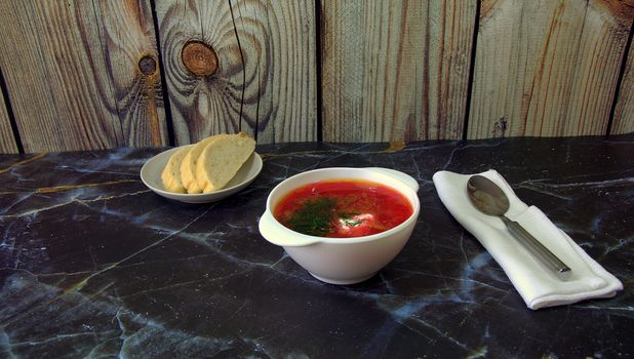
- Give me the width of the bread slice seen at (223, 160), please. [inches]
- roughly 1.9 in
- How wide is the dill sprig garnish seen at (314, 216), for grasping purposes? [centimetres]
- roughly 5.0 cm
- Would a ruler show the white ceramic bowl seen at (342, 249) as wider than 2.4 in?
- yes
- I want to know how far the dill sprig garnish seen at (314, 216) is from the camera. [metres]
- roughly 0.704 m
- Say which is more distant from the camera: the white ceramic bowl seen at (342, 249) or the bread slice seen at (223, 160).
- the bread slice
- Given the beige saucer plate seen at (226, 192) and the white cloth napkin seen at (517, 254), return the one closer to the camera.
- the white cloth napkin
